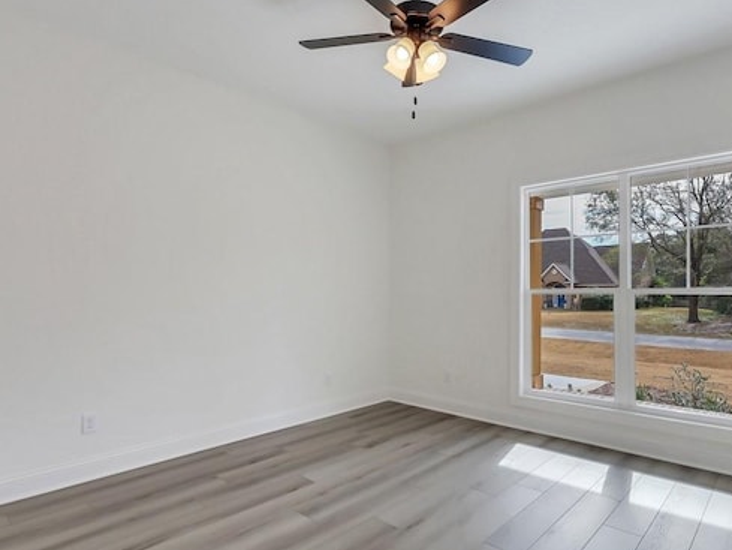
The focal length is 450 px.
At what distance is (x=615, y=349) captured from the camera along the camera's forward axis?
11.5ft

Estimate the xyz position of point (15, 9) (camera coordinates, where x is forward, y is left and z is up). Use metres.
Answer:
(2.89, 2.05, 1.56)

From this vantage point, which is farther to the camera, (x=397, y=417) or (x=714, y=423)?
(x=397, y=417)

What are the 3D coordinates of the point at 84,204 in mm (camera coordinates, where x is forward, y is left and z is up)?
(3107, 1820, 452)

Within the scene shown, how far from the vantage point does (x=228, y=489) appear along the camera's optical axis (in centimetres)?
286

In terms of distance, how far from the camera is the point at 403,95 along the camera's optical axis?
3.89 m

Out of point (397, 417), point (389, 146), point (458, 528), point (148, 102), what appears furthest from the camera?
point (389, 146)

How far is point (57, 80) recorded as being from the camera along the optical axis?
9.97 feet

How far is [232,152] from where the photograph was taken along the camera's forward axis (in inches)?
153

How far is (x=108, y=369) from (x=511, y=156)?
3.67 meters

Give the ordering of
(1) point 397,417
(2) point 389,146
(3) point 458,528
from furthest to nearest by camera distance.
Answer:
(2) point 389,146 > (1) point 397,417 > (3) point 458,528

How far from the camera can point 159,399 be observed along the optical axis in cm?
339

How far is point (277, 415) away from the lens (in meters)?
4.07

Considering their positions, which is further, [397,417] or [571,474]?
[397,417]

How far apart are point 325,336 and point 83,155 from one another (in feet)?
8.04

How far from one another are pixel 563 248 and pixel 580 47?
161cm

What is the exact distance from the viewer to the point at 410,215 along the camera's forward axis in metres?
5.05

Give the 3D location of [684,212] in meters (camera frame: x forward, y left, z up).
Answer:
(3.24, -2.37, 0.46)

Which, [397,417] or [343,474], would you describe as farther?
[397,417]

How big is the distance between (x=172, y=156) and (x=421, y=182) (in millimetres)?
2494

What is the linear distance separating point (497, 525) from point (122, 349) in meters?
2.66

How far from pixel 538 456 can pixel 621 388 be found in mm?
879

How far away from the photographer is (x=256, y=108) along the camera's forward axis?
4.04 metres
